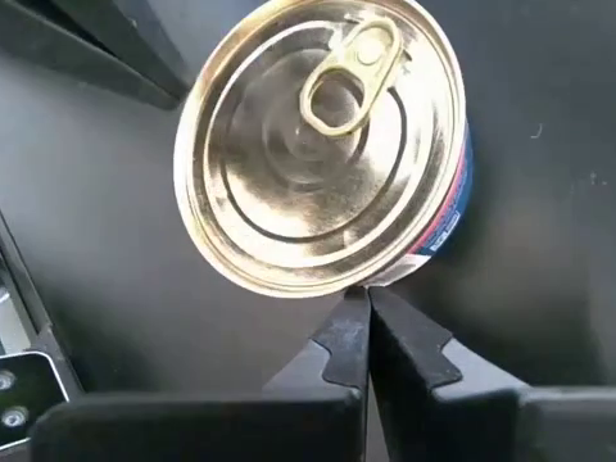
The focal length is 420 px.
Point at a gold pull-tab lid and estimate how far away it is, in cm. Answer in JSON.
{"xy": [365, 57], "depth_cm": 10.1}
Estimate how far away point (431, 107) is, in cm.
9.6
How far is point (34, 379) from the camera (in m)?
0.181
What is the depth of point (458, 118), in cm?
9.3
